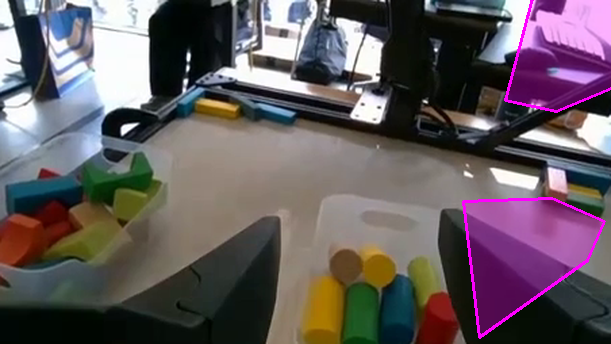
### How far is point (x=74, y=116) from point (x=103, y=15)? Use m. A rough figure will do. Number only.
1.33

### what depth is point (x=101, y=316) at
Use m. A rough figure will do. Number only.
0.03

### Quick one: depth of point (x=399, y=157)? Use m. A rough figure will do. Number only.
0.69

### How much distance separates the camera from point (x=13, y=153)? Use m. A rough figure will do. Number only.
2.18

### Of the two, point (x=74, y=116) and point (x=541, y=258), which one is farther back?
point (x=74, y=116)

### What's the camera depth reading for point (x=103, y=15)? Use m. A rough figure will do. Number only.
3.49

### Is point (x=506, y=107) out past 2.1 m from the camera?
no

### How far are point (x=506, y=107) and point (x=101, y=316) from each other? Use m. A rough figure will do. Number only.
1.11

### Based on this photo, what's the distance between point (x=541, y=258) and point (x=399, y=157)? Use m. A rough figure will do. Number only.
0.62

